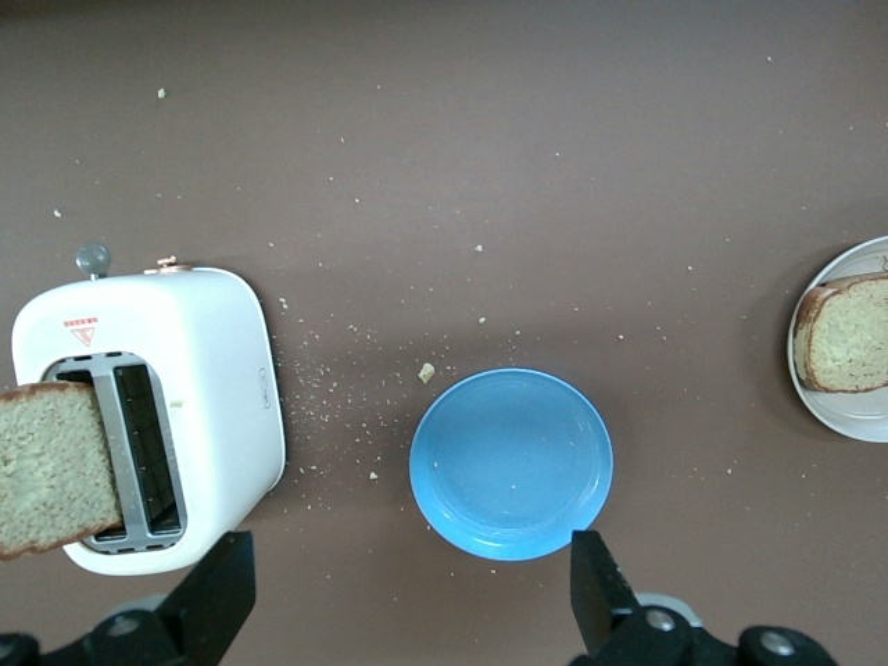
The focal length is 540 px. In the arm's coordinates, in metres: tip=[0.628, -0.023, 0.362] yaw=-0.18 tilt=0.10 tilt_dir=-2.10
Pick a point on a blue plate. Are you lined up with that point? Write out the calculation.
Blue plate: pixel (509, 454)
Spot straight below the gripper: (450, 335)
Error right in the image ≈ 0.057 m
Error up in the image ≈ -0.121 m
Image right, in the arm's axes = (cos(yaw), sin(yaw)) = (cos(-0.18), sin(-0.18)) = (0.984, -0.179)
Image up, in the arm's axes = (-sin(yaw), cos(yaw)) = (0.179, 0.984)
Move = error right * image right + error up * image up = 0.057 * (0.984, -0.179) + (-0.121) * (0.179, 0.984) = (0.034, -0.129) m
Goal = tip + move = (0.628, -0.023) + (0.034, -0.129) = (0.662, -0.152) m
Length of the move = sqrt(0.034^2 + (-0.129)^2) = 0.133 m
Lined up (within 0.02 m)? 0.133 >= 0.02, so no
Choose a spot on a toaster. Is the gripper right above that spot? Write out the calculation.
Toaster: pixel (168, 340)
Spot straight below the gripper: (450, 335)
Error right in the image ≈ -0.191 m
Error up in the image ≈ 0.028 m
Image right, in the arm's axes = (cos(yaw), sin(yaw)) = (cos(-0.18), sin(-0.18)) = (0.984, -0.179)
Image up, in the arm's axes = (-sin(yaw), cos(yaw)) = (0.179, 0.984)
Move = error right * image right + error up * image up = -0.191 * (0.984, -0.179) + 0.028 * (0.179, 0.984) = (-0.183, 0.062) m
Goal = tip + move = (0.628, -0.023) + (-0.183, 0.062) = (0.445, 0.039) m
Length of the move = sqrt((-0.183)^2 + 0.062^2) = 0.193 m
Lined up (within 0.02 m)? 0.193 >= 0.02, so no
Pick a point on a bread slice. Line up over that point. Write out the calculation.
Bread slice: pixel (57, 477)
Spot straight below the gripper: (450, 335)
Error right in the image ≈ -0.256 m
Error up in the image ≈ -0.057 m
Image right, in the arm's axes = (cos(yaw), sin(yaw)) = (cos(-0.18), sin(-0.18)) = (0.984, -0.179)
Image up, in the arm's axes = (-sin(yaw), cos(yaw)) = (0.179, 0.984)
Move = error right * image right + error up * image up = -0.256 * (0.984, -0.179) + (-0.057) * (0.179, 0.984) = (-0.262, -0.010) m
Goal = tip + move = (0.628, -0.023) + (-0.262, -0.010) = (0.366, -0.033) m
Length of the move = sqrt((-0.262)^2 + (-0.010)^2) = 0.262 m
Lined up already (within 0.02 m)? 0.262 >= 0.02, so no
